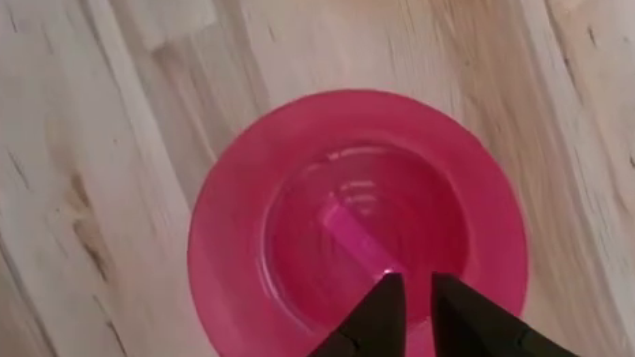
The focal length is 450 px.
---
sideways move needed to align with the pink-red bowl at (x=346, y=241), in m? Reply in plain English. To be in line with the pink-red bowl at (x=346, y=241), the fingertips should slide 0.028 m to the left.
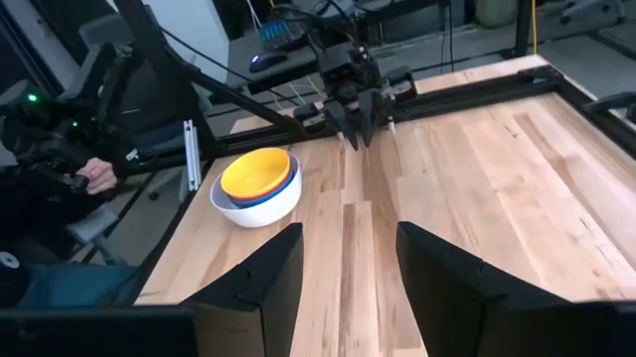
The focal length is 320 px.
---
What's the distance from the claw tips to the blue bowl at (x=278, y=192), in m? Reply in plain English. Distance from the fingertips to the blue bowl at (x=278, y=192): 0.402 m.
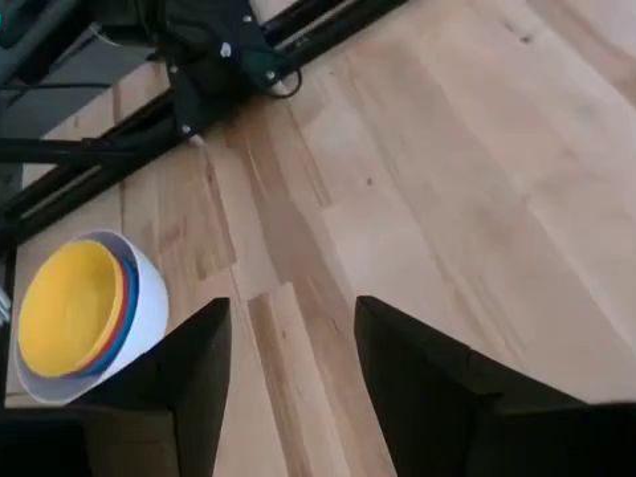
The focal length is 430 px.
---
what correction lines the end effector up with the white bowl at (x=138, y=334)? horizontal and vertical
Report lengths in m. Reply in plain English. To center the white bowl at (x=138, y=334) on the tool axis, the gripper moves 0.113 m to the left and 0.141 m down.
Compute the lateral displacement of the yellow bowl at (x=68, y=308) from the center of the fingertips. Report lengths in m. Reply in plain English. The side offset from the fingertips to the yellow bowl at (x=68, y=308) works out to 0.190 m to the left.
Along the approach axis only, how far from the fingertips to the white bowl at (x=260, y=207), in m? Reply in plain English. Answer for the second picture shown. Looking down the gripper's axis, the fingertips are behind the white bowl at (x=260, y=207) by 0.346 m.
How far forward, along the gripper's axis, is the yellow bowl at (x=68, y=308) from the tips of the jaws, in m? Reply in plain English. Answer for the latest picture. The forward distance from the fingertips along the gripper's pointing direction to the yellow bowl at (x=68, y=308) is 0.251 m.
